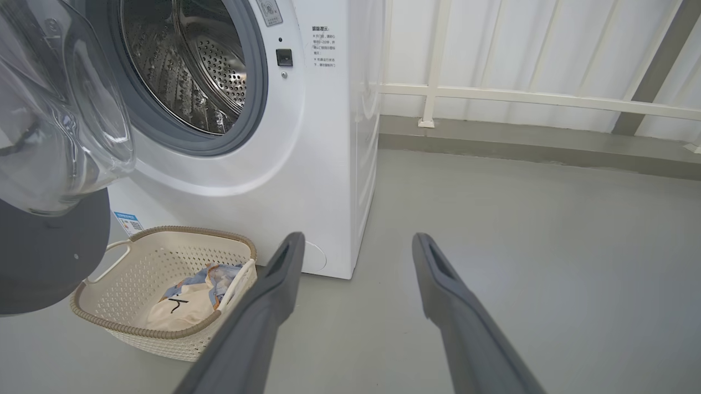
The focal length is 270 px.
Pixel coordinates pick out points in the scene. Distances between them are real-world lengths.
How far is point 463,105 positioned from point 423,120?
0.676 ft

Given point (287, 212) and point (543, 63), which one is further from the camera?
point (543, 63)

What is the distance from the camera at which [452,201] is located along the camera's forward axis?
2.720 feet

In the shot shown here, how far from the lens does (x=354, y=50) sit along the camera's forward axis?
13.66 inches

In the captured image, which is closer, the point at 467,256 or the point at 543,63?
the point at 467,256

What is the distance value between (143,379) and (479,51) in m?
1.288

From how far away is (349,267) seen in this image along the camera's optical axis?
541mm

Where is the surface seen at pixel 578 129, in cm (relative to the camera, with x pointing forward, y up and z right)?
(111.9, 28.3, 94.8)

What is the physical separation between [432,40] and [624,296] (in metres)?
0.931

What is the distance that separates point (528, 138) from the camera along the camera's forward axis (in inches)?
41.04

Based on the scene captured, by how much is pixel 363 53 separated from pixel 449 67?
2.531ft

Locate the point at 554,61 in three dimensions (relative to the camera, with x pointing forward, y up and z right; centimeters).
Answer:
(95.3, 48.4, 72.5)

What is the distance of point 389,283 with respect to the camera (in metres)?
0.585

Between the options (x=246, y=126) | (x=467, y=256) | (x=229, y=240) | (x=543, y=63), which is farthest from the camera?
(x=543, y=63)

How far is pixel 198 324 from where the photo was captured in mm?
391

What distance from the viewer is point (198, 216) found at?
0.550 metres

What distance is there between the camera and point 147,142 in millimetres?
486

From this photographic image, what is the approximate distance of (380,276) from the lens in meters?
0.601

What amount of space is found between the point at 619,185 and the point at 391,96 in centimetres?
85.1

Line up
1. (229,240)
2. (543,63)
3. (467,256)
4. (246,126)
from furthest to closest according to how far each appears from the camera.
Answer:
1. (543,63)
2. (467,256)
3. (229,240)
4. (246,126)

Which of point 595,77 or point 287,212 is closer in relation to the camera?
point 287,212

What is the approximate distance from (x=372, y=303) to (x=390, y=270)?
9.4 centimetres

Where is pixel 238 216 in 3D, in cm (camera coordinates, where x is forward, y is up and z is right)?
(52.6, -3.8, -21.7)
